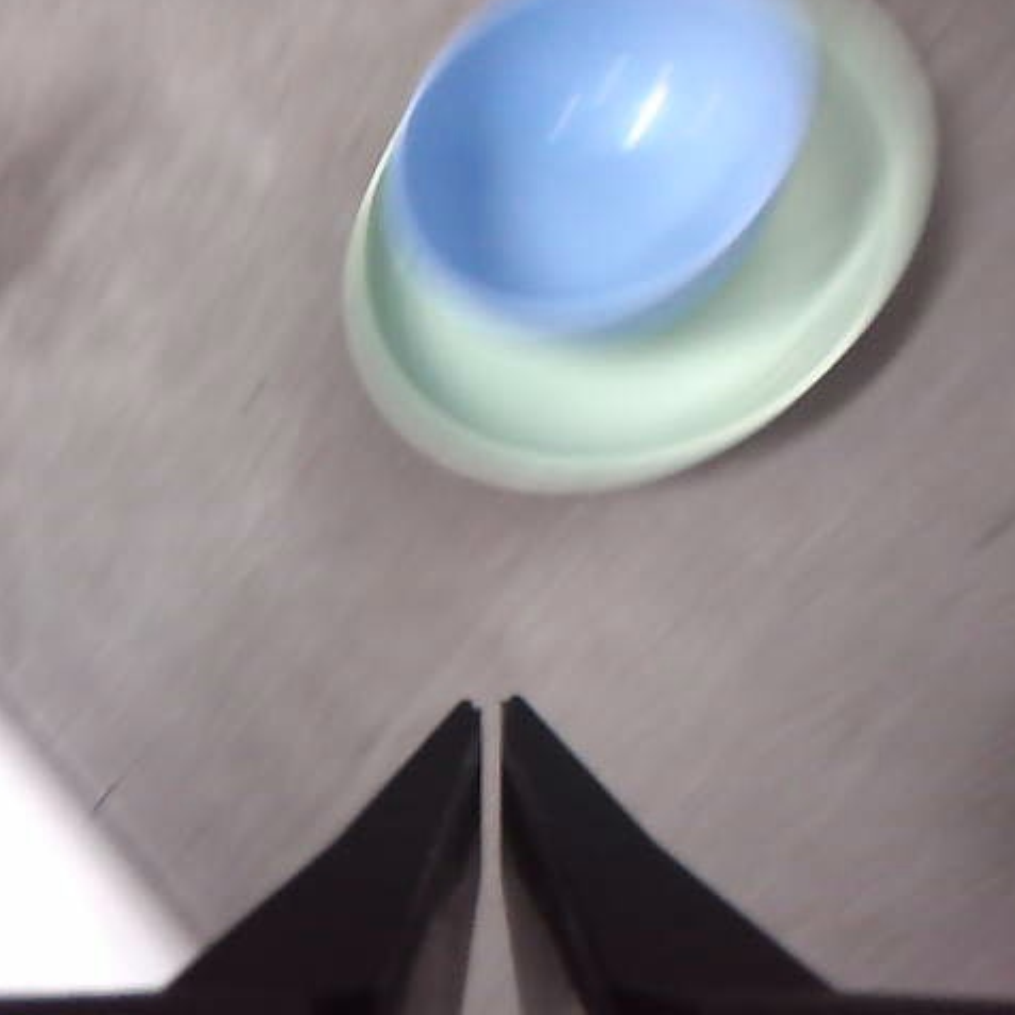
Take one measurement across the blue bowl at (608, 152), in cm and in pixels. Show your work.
True span ≈ 13.4 cm
Opposite edges: (391, 164), (792, 164)
Span in pixels = 792 - 391 = 401 px
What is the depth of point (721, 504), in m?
0.318
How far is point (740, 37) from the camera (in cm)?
31.6
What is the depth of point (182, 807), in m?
0.342
